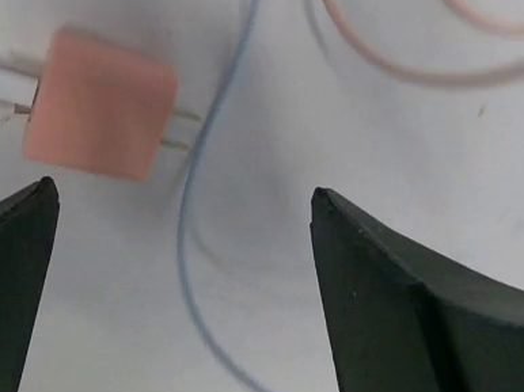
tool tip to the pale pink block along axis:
32mm
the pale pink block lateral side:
Left
